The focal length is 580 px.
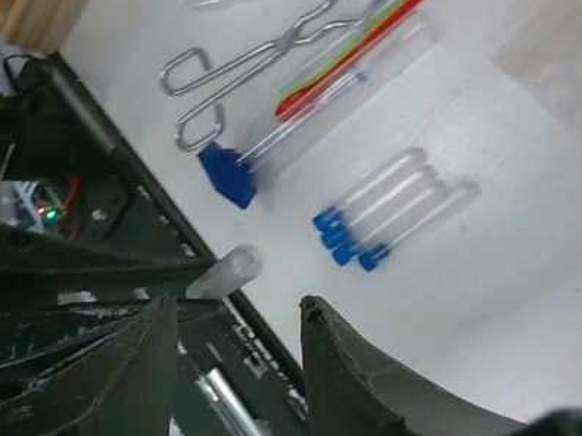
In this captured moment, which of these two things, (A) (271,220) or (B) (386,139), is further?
(A) (271,220)

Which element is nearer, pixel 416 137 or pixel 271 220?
pixel 416 137

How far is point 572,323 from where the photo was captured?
328 millimetres

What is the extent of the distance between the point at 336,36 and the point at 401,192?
0.379 feet

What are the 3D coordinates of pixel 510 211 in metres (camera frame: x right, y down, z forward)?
(0.127, -0.004, 0.344)

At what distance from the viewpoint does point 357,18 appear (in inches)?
15.31

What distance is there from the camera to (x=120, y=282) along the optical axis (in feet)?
0.72

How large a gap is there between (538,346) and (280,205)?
0.625 feet

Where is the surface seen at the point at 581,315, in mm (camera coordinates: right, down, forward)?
(159, 54, 326)

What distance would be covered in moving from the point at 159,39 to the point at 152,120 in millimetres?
67

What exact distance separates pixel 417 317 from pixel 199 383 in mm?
190

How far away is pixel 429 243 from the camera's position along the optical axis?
0.37 metres

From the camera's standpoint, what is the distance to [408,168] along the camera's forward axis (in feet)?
1.23

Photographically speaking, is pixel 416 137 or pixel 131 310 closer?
pixel 131 310

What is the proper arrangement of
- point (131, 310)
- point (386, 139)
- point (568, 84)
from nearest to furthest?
1. point (131, 310)
2. point (568, 84)
3. point (386, 139)

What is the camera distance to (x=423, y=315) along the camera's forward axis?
0.37 metres

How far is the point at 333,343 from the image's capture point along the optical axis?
0.11m

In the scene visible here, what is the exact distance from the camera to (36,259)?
0.20 meters

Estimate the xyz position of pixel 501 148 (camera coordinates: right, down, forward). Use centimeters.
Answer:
(12.2, -4.0, 34.6)

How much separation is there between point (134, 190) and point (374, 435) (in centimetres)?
45.0

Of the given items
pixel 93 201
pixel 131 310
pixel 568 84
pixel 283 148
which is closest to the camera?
pixel 131 310

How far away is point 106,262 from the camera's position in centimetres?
21.0

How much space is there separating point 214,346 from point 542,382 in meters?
0.23
